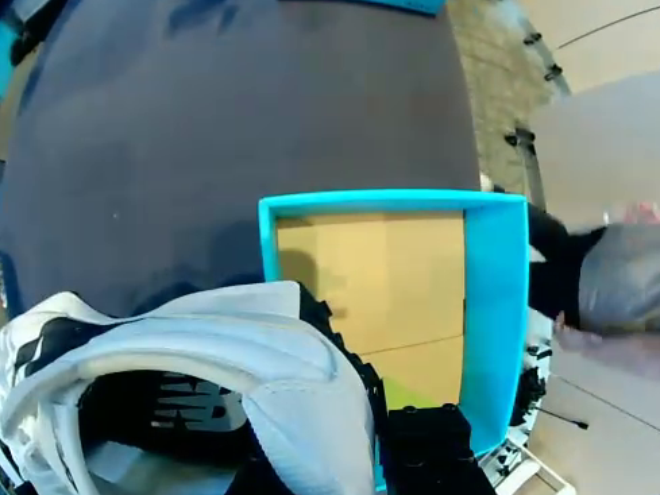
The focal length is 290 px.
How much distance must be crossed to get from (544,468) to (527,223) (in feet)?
6.311

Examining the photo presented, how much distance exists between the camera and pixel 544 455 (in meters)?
1.149

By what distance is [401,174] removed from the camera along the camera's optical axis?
0.403 m

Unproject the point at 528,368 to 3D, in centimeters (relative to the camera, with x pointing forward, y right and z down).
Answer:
(138.8, 127.6, 77.0)

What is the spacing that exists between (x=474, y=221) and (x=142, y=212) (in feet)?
1.618

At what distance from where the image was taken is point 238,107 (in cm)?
36.3

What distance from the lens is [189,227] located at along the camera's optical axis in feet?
1.184

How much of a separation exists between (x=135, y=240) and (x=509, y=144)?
1.699 m

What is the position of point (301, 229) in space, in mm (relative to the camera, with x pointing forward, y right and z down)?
(381, -38, -24)

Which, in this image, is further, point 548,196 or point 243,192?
point 548,196

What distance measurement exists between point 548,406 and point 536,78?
90.31 inches

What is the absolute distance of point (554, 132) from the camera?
1053 millimetres

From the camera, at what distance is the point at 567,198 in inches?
42.18

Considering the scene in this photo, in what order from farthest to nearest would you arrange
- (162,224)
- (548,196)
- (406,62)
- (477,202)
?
(548,196), (406,62), (162,224), (477,202)

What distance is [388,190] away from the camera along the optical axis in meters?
0.256

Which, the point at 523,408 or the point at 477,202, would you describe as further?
the point at 523,408

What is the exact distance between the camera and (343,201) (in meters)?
0.259

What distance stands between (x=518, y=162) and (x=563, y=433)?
69.17 inches

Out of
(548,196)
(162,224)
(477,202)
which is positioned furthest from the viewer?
(548,196)

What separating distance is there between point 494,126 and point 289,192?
1445 mm

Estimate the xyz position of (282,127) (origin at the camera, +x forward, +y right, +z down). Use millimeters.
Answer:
(374, -69, -170)

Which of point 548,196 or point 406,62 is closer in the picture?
point 406,62

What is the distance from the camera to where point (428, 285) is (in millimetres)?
413
